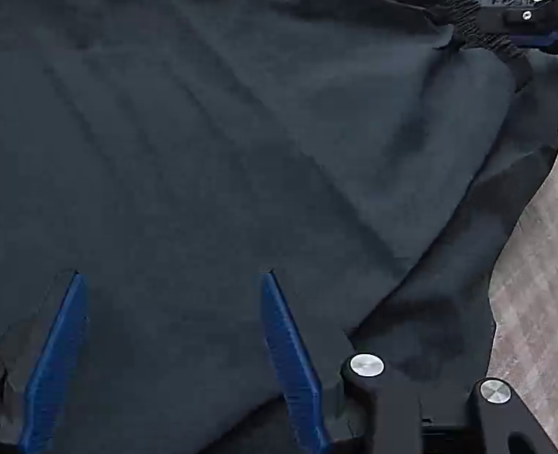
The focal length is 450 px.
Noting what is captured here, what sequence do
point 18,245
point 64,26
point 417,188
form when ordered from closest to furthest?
point 18,245
point 64,26
point 417,188

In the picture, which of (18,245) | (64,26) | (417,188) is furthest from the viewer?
(417,188)

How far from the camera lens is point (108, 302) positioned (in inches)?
5.34

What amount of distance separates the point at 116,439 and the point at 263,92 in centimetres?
15.2

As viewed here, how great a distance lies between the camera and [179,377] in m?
0.135

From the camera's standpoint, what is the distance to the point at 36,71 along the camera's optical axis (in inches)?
6.07

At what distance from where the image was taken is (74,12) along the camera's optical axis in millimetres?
169

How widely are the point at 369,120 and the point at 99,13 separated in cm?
13.8

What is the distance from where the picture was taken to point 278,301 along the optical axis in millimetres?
105

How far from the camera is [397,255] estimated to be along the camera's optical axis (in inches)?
7.31

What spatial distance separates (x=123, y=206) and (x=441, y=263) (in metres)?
0.137

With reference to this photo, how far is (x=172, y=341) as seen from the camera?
0.140 m

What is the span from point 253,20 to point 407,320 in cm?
16.0

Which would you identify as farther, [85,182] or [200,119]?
[200,119]

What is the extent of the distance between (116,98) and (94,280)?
0.075m

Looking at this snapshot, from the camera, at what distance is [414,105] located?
235 millimetres

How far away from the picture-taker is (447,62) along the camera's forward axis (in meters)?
0.271

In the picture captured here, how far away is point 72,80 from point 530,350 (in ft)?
0.911

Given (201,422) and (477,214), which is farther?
(477,214)

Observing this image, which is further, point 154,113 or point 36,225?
point 154,113

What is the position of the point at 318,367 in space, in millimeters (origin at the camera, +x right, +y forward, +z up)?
(8, 83, -27)

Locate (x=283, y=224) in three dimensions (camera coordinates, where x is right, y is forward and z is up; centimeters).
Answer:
(0.2, 17.5, 0.1)

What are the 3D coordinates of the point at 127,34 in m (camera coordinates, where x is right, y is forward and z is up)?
(-0.065, 0.179, 0.085)
